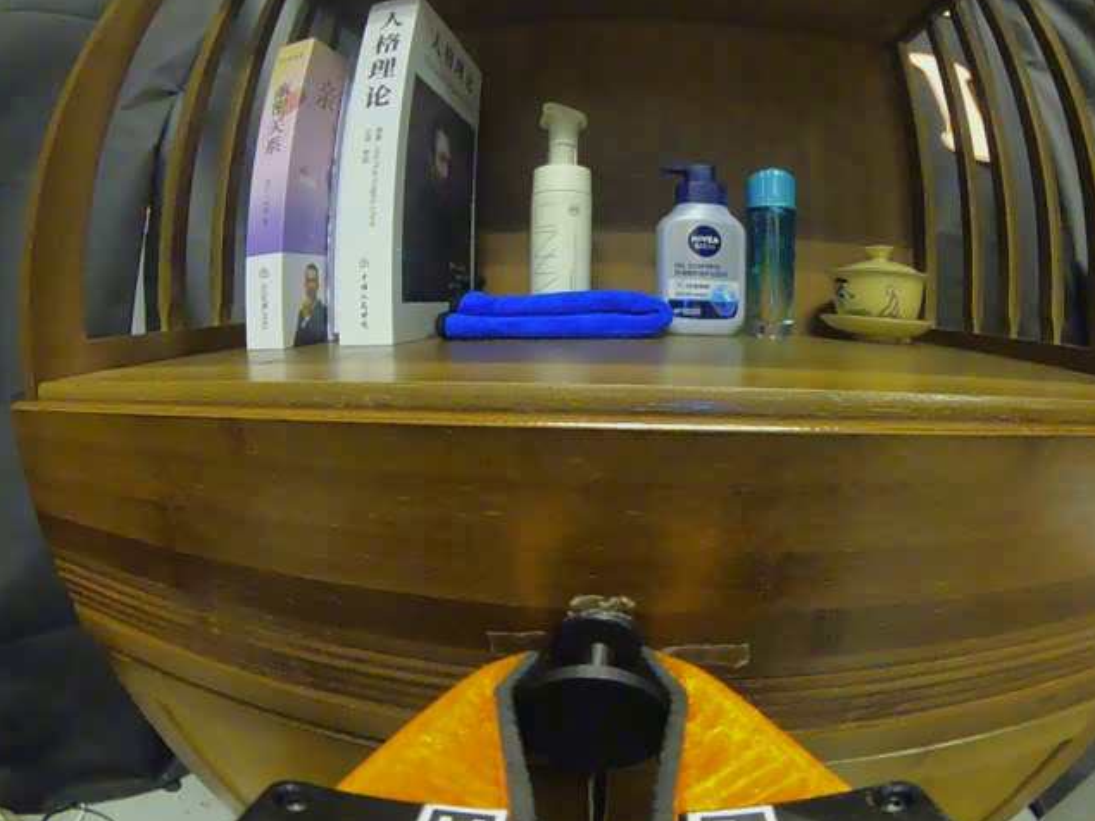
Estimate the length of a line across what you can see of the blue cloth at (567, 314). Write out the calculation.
Physical span: about 13.6 cm
Edge pixels: (443, 316), (671, 313)
Apparent span = sqrt((671 - 443)^2 + (316 - 313)^2) = 228 px
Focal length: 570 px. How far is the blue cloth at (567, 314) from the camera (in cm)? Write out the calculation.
Distance = focal length * physical span / apparent span = 570 * 13.6 / 228 = 34.0 cm
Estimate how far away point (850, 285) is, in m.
0.384
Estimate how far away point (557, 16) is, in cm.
40.5
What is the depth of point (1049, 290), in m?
0.267
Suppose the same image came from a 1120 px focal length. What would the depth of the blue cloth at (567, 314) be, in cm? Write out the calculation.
Distance = focal length * physical span / apparent span = 1120 * 13.6 / 228 = 66.8 cm
